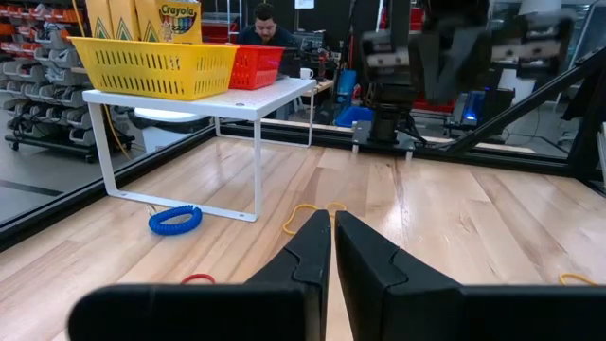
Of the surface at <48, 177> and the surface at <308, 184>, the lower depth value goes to the surface at <308, 184>.
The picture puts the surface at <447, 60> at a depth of 0.278 meters.
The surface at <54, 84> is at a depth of 2.356 meters.
